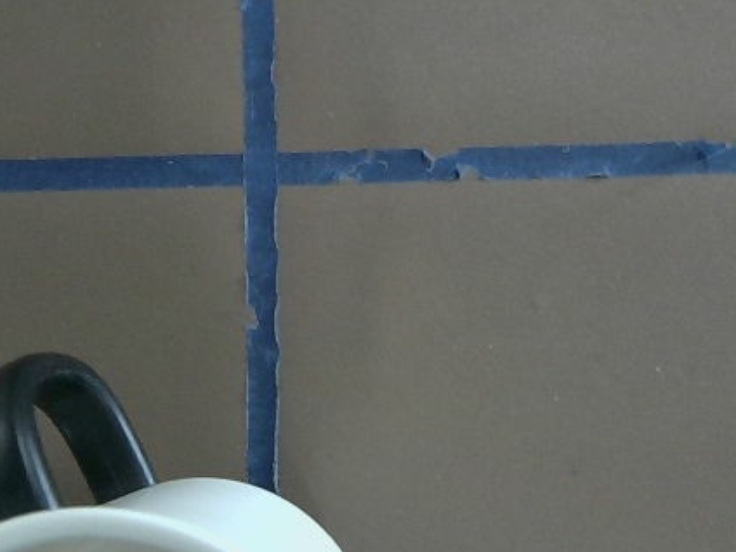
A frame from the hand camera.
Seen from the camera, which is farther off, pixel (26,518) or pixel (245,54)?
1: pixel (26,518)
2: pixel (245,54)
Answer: 2
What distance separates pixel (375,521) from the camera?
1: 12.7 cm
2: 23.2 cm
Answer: 2
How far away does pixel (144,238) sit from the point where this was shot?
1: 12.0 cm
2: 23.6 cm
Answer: 2
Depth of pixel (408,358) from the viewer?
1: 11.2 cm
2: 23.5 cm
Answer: 2
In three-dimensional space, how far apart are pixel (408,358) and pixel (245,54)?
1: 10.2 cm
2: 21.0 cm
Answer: 1
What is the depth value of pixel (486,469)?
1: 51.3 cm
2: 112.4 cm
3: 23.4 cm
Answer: 3
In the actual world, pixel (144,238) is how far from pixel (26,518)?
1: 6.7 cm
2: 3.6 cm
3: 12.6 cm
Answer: 3
